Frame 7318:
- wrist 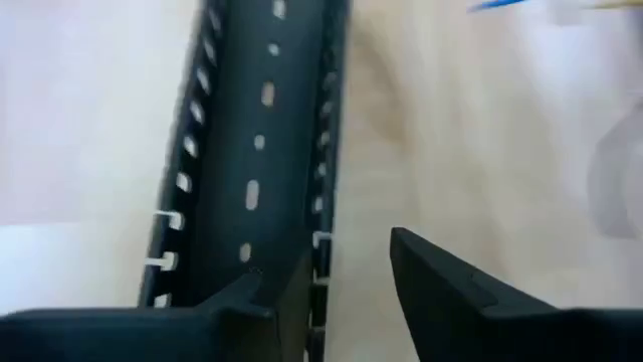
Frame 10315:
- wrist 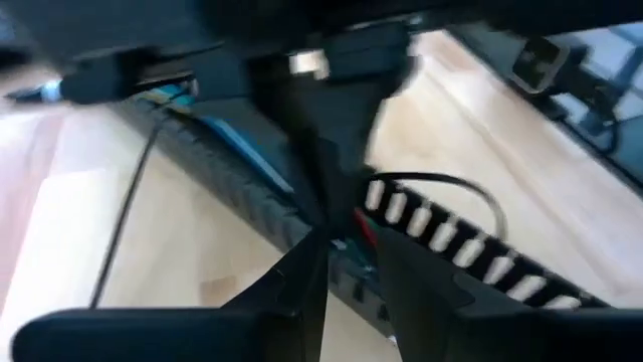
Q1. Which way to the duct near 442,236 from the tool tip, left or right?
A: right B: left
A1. A

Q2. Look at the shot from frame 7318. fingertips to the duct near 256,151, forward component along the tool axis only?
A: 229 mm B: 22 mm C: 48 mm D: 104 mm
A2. C

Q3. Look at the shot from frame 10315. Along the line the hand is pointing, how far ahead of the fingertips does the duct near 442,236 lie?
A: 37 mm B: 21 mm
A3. A

